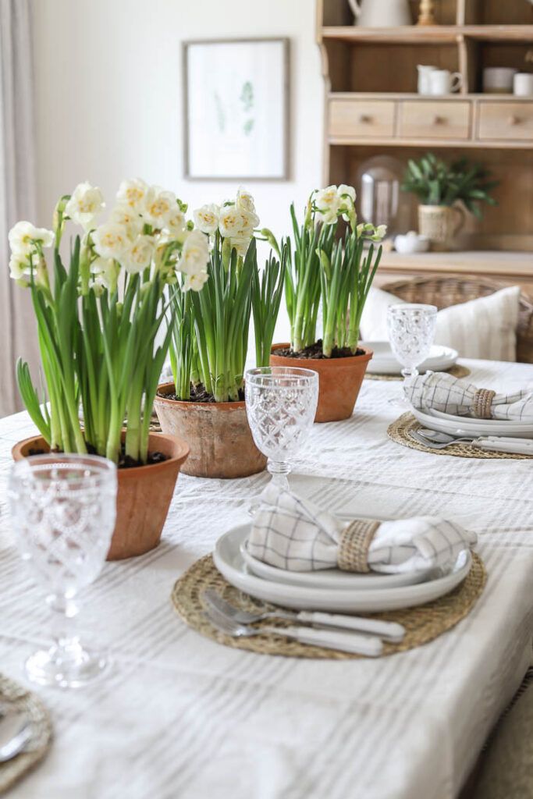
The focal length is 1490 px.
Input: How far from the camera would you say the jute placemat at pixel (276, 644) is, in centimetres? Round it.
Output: Maybe 143 centimetres.
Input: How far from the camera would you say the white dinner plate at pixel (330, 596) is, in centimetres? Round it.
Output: Maybe 146 centimetres.
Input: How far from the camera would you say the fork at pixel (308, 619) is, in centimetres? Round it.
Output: Maybe 146 centimetres.
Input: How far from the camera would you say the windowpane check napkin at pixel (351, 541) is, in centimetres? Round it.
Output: Maybe 155 centimetres.
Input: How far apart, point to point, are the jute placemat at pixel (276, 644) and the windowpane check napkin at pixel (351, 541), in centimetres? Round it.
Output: Roughly 16 centimetres.
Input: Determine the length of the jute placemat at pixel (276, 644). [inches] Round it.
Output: Estimated 11 inches.
